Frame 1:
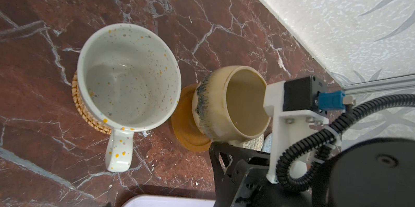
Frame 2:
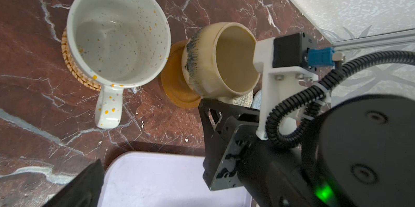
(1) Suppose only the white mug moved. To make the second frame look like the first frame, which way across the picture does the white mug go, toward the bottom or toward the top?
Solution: Toward the bottom.
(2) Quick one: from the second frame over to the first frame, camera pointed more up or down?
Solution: Up.
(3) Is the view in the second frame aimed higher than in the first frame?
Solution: No.
